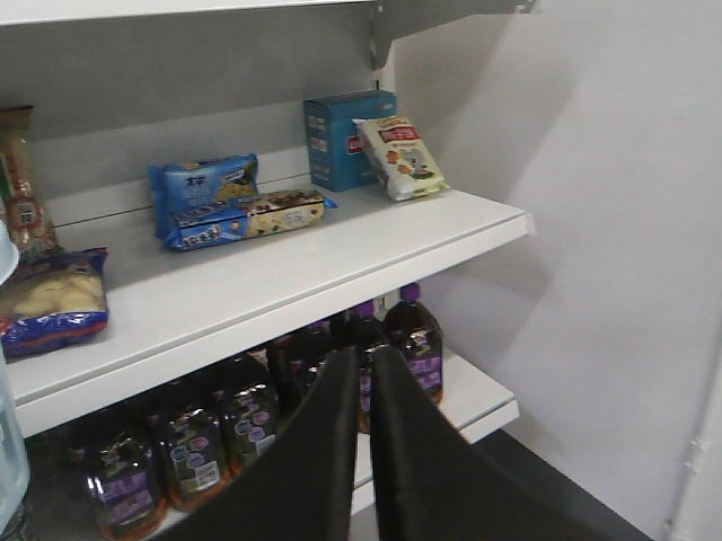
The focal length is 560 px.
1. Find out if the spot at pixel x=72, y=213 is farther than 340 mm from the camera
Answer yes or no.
yes
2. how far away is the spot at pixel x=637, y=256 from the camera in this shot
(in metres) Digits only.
0.862
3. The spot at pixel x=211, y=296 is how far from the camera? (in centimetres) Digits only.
60.0
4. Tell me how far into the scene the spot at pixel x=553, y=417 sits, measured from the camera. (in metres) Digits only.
1.096
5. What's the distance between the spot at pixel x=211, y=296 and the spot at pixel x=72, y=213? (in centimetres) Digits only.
31.2
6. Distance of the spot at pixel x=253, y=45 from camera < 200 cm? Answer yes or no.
yes
